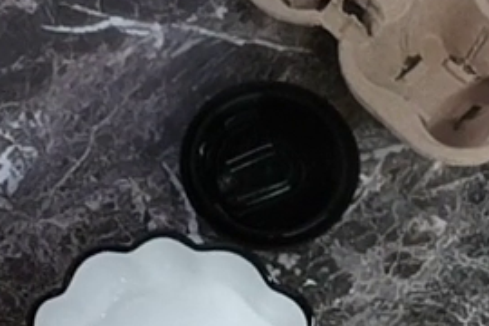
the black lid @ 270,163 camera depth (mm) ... 319
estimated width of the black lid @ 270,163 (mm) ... 88
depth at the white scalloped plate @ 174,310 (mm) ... 276
